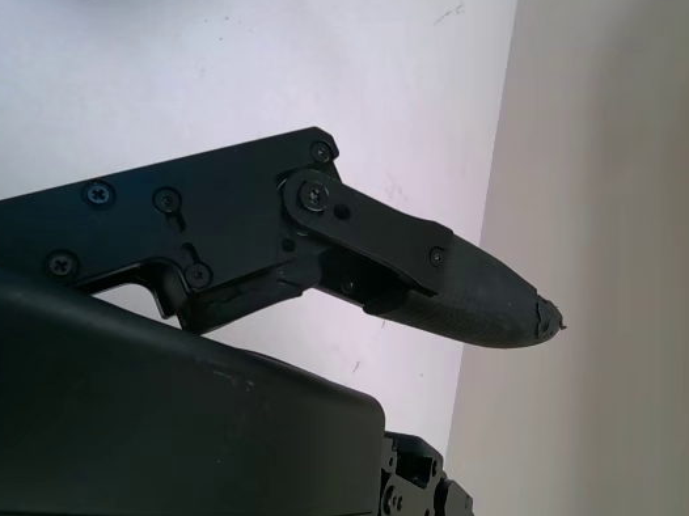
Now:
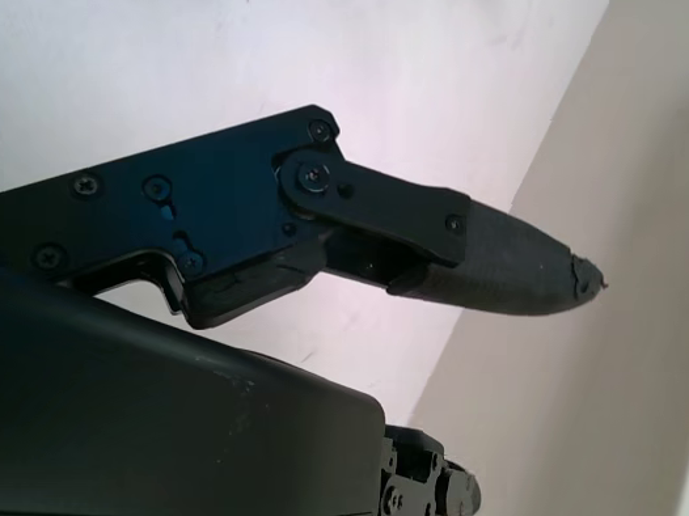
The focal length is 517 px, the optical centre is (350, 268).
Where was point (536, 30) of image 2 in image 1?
[470, 8]
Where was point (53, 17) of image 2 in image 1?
[54, 105]
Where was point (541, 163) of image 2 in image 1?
[505, 131]
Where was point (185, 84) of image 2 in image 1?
[186, 139]
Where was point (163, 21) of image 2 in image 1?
[152, 83]
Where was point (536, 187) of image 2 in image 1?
[507, 156]
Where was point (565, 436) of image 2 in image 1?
[604, 383]
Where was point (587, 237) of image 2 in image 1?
[569, 190]
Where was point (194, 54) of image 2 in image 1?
[187, 107]
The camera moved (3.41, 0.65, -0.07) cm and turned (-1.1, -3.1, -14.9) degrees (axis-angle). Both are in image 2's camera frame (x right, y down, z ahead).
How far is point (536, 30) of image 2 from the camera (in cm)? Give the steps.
In image 1: (470, 8)
Lens distortion: small
Without the rotation = (470, 8) rotated by (1.1, 3.1, 14.9) degrees = (567, 35)
Parallax in x = 567 - 536 = 31 px
Pixels from centre = 567 - 350 = 217 px
Depth = (focal length * move right - pixels from centre * move ahead) / parallax = (517 * 3.41 - 217 * (-0.07)) / 31 = (1762.97 - (-15.19)) / 31 = 1778.16 / 31 = 57.4 cm
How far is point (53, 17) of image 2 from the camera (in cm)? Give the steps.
In image 1: (54, 105)
Lens distortion: small
Without the rotation = (54, 105) rotated by (1.1, 3.1, 14.9) degrees = (139, 33)
Parallax in x = 139 - 53 = 86 px
Pixels from centre = 139 - 350 = -211 px
Depth = (focal length * move right - pixels from centre * move ahead) / parallax = (517 * 3.41 - (-211) * (-0.07)) / 86 = (1762.97 - 14.77) / 86 = 1748.2 / 86 = 20.3 cm
